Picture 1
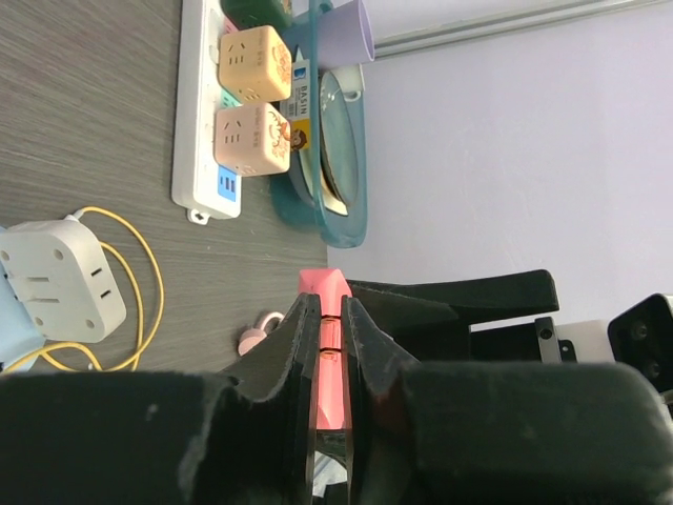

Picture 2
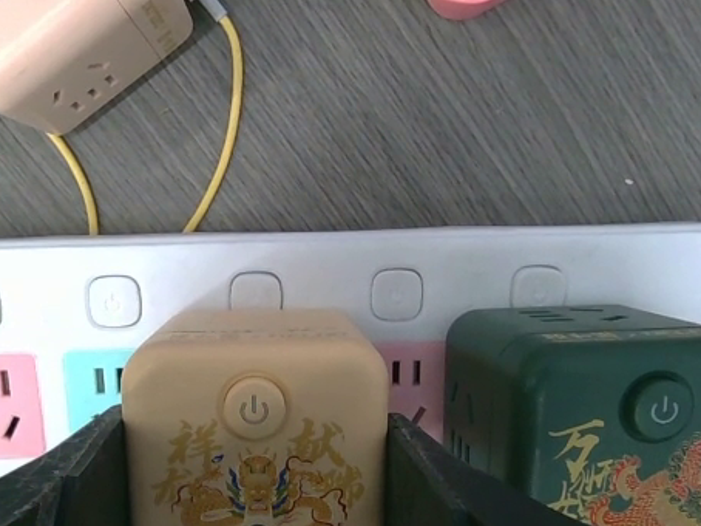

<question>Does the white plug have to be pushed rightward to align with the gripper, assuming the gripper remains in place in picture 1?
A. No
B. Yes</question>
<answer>B. Yes</answer>
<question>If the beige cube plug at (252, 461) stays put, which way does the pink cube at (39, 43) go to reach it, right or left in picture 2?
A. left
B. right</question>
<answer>B. right</answer>
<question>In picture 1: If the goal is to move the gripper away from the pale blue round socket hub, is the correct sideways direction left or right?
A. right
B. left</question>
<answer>A. right</answer>
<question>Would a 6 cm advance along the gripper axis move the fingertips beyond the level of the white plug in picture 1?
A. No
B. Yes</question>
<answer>B. Yes</answer>
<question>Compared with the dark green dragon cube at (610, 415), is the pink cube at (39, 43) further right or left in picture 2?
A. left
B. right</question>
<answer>A. left</answer>
